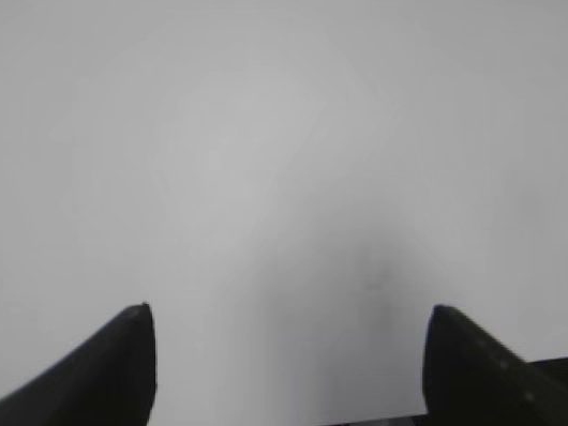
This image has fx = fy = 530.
Question: Find the distance between the point at (122, 78) and the camera.
Options: 19.7 centimeters | 32.7 centimeters
Answer: 32.7 centimeters

Question: I want to know how far the point at (103, 237) is from the point at (438, 269).
Options: 20.5 centimeters | 11.0 centimeters | 5.9 centimeters
Answer: 20.5 centimeters

Question: How far apart are the point at (315, 42) and the point at (225, 400) in real space, point to point?
Options: 9.0 centimeters | 5.7 centimeters | 14.3 centimeters | 22.6 centimeters
Answer: 22.6 centimeters

Question: Guess how far the point at (225, 400) is from the lens.
Options: 55.7 centimeters | 31.7 centimeters
Answer: 31.7 centimeters

Question: Let me know the depth of the point at (103, 237).
Options: 32.1 centimeters | 45.8 centimeters
Answer: 32.1 centimeters

Question: Determine the distance from the point at (173, 198) to the point at (296, 303).
Options: 9.9 centimeters | 15.6 centimeters
Answer: 9.9 centimeters

